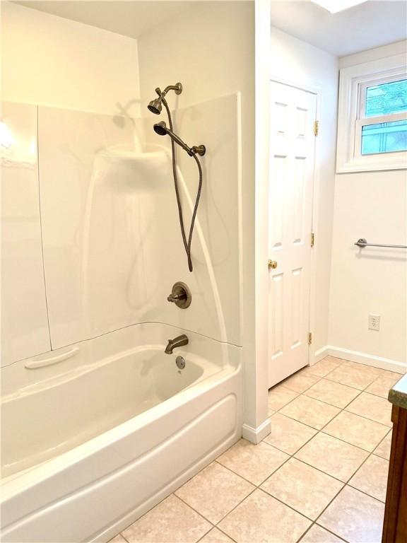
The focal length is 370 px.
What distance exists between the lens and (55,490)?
1.32 metres

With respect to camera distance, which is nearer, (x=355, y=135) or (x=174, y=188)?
(x=174, y=188)

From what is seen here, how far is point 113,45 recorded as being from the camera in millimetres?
2111

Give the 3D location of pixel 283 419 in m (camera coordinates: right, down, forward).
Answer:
(0.50, 0.92, 2.30)

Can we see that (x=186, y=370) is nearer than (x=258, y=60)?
No

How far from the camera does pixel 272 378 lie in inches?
104

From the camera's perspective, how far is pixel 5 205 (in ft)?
5.86

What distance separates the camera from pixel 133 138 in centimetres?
226

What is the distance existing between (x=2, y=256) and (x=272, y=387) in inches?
76.7

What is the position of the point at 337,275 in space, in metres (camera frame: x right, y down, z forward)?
(1.09, 0.03, 3.02)

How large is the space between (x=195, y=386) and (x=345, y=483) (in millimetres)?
855

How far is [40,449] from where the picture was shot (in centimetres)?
191

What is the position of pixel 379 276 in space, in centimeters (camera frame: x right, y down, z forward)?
(133, 4, 280)

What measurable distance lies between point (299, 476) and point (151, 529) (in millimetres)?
752

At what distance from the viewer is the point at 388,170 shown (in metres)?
2.64

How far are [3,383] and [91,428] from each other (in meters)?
0.54

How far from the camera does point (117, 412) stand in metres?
2.20

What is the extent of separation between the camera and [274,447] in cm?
205

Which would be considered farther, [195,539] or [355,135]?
[355,135]

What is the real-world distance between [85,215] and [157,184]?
1.54 ft

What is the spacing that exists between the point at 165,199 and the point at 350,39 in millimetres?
1612

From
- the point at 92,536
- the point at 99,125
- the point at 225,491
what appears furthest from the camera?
the point at 99,125

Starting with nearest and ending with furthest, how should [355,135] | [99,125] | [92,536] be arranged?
[92,536]
[99,125]
[355,135]
